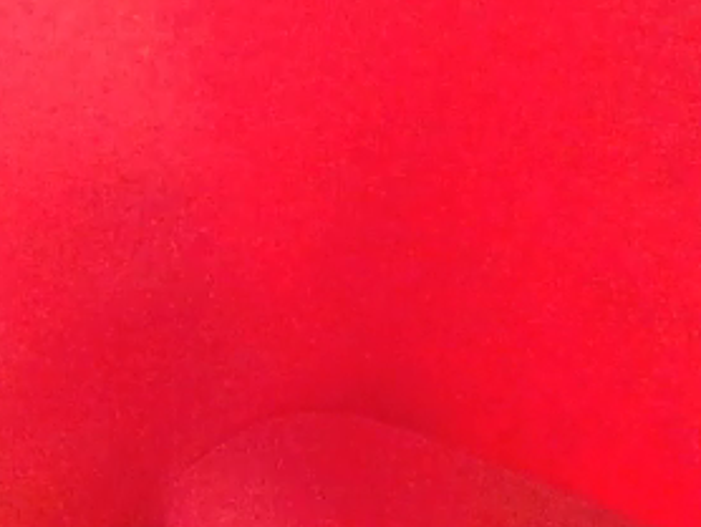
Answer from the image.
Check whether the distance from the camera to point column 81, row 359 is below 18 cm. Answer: yes
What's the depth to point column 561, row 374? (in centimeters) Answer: The camera is separated from point column 561, row 374 by 7.7 cm.
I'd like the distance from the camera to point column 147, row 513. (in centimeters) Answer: The z-distance from the camera to point column 147, row 513 is 8.2 cm.
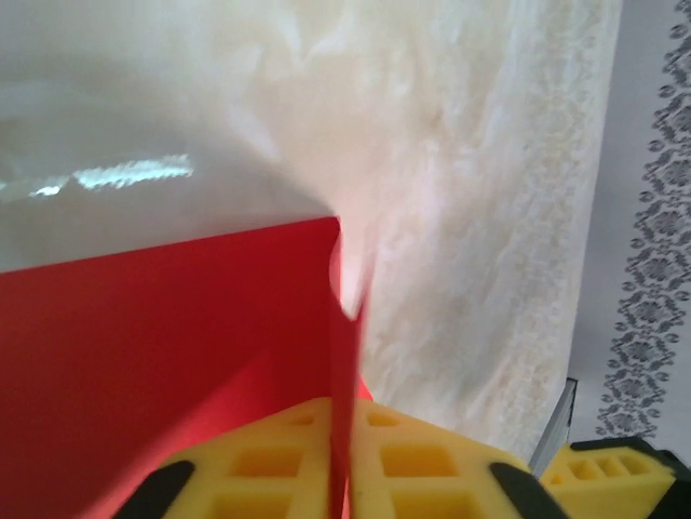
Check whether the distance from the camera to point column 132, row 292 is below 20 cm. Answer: yes
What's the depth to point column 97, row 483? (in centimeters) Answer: The camera is separated from point column 97, row 483 by 8.0 cm.
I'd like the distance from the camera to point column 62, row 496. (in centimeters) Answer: The z-distance from the camera to point column 62, row 496 is 7.6 cm.
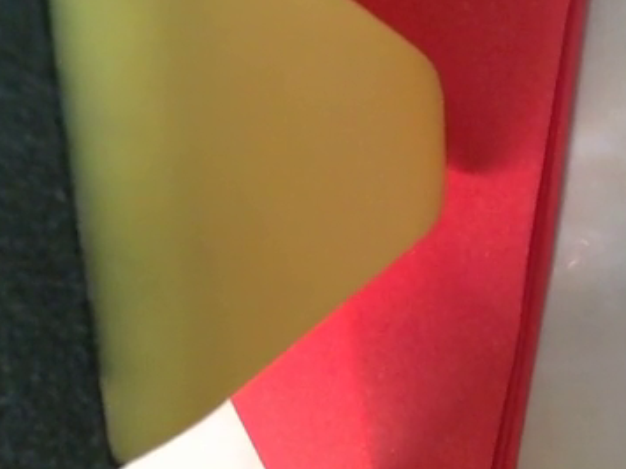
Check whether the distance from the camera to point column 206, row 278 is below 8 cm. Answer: yes
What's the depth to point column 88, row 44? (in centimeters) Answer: The camera is separated from point column 88, row 44 by 2.9 cm.
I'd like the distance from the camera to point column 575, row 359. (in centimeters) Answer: The z-distance from the camera to point column 575, row 359 is 6.6 cm.
